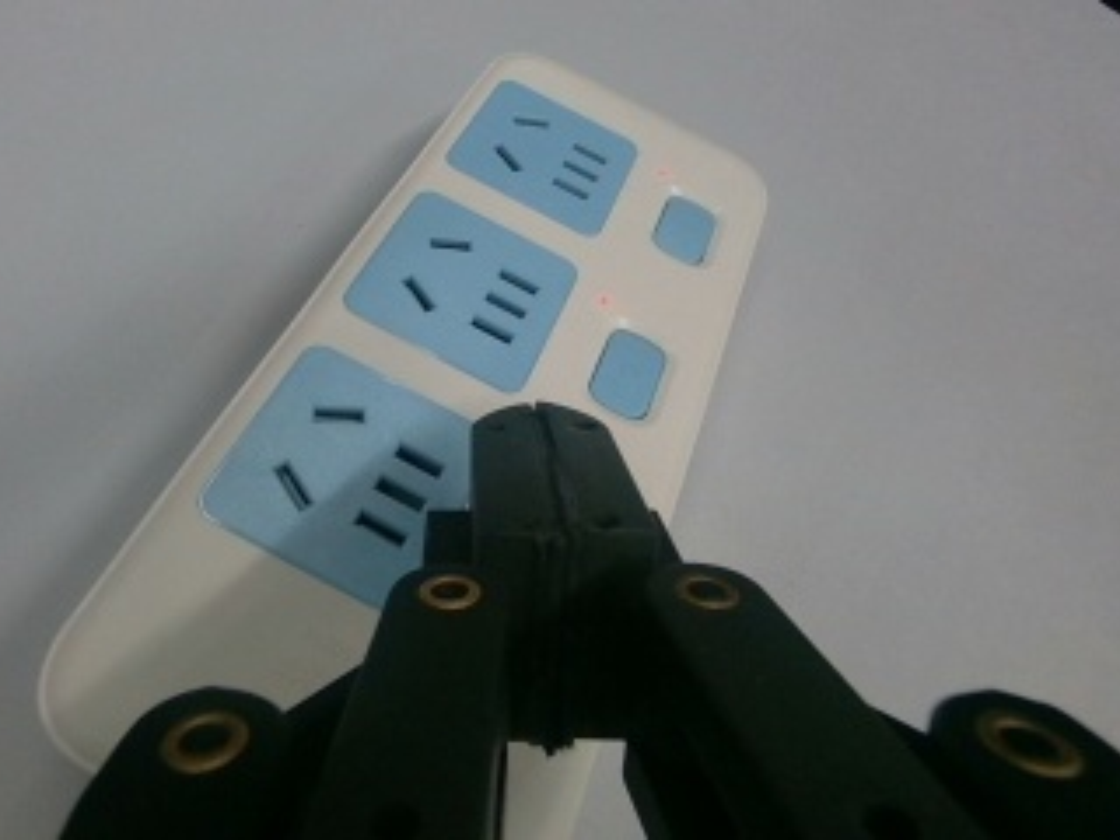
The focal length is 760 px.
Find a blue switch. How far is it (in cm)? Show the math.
Position in the image: (628, 365)
Edges: (597, 364), (657, 384)
Span in the image = sqrt((657 - 597)^2 + (384 - 364)^2) = 63 px
Physical span ≈ 1.2 cm
Depth = focal length * physical span / span in the image = 760 * 1.2 / 63 = 14.5 cm
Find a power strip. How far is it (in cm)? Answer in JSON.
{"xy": [537, 278], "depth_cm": 14.2}
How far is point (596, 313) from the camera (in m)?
0.142
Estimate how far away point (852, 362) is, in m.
0.194
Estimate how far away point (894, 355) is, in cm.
19.9
